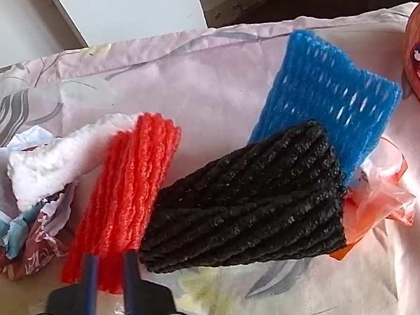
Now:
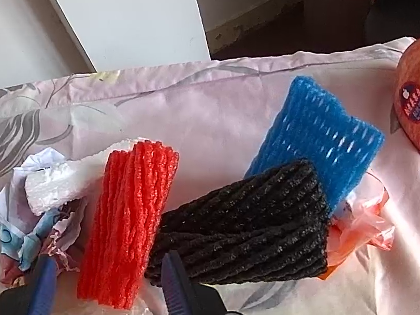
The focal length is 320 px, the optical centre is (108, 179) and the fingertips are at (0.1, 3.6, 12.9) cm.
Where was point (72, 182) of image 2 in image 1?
[61, 161]
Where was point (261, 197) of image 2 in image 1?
[265, 165]
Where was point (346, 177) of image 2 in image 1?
[362, 140]
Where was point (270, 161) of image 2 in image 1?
[273, 127]
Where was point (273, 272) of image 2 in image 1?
[284, 248]
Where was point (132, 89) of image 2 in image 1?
[123, 61]
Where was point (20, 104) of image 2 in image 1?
[9, 86]
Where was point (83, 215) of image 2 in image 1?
[73, 196]
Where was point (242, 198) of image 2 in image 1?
[243, 167]
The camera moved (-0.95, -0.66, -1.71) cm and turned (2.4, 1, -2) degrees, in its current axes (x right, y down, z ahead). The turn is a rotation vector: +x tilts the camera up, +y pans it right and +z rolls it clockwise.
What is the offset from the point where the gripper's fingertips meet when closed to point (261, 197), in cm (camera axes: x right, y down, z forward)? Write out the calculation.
Match in image 1: (265, 165)
Lens distortion: too large to triangulate
Estimated depth: about 13.2 cm
Right of the camera: about 6.9 cm
Down from the camera: about 0.8 cm
From the fingertips = (right, down, depth) - fingertips = (6.9, 0.8, 13.2) - (0.1, 3.6, 12.9) = (6.8, -2.8, 0.3) cm
Between the fingers? no
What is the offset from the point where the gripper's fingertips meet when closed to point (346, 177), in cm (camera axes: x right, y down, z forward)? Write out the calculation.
Match in image 1: (362, 140)
Lens distortion: too large to triangulate
Estimated depth: about 11.6 cm
Right of the camera: about 10.8 cm
Down from the camera: about -0.1 cm
From the fingertips = (right, down, depth) - fingertips = (10.8, -0.1, 11.6) - (0.1, 3.6, 12.9) = (10.7, -3.7, -1.3) cm
Between the fingers? no
